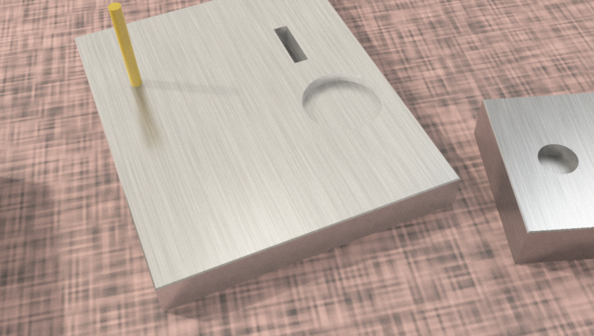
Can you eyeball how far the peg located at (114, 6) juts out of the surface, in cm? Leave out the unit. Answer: 4
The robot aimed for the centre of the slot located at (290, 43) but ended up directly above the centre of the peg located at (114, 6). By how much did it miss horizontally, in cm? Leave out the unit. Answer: 7
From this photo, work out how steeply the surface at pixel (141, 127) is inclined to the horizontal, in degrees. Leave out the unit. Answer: 0
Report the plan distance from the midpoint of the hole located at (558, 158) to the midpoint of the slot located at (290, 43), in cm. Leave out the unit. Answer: 12
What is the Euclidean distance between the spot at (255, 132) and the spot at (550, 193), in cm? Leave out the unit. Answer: 11
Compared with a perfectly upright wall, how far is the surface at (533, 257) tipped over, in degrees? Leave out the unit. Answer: 0
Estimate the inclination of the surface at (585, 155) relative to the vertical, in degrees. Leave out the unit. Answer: 90
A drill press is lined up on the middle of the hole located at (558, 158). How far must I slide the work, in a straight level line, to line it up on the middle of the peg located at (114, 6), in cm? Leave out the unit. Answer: 16
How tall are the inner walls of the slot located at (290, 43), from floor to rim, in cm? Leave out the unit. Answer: 1
